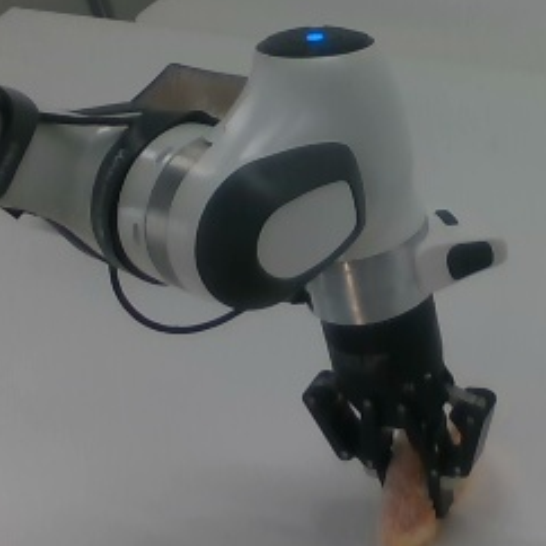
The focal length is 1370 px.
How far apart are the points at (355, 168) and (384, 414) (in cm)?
20.7
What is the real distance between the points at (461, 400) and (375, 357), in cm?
7.0
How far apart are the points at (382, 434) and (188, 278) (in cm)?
24.3
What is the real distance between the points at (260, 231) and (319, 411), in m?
0.246
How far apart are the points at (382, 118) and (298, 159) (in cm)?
6.6
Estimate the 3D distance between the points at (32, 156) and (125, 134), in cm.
5.7
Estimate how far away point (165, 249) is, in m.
0.746
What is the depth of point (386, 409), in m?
0.910
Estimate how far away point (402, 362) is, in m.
0.863
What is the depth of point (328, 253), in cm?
76.6
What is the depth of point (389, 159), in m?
0.807
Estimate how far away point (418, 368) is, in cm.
87.2
